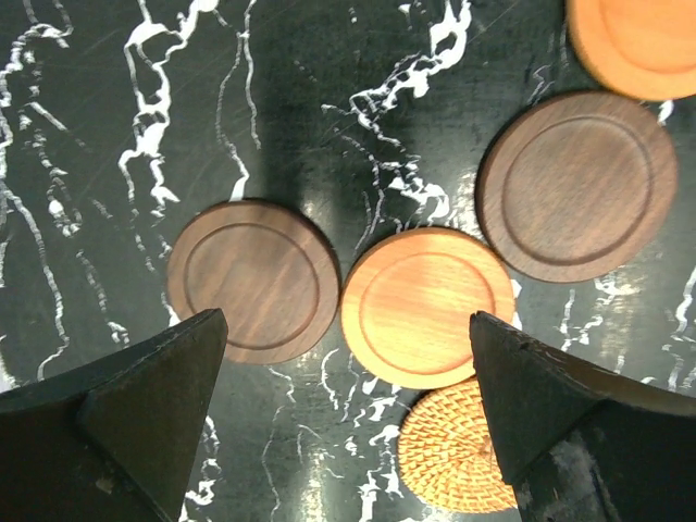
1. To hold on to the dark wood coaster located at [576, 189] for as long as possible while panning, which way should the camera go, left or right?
right
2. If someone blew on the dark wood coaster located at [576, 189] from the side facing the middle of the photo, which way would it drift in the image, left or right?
right
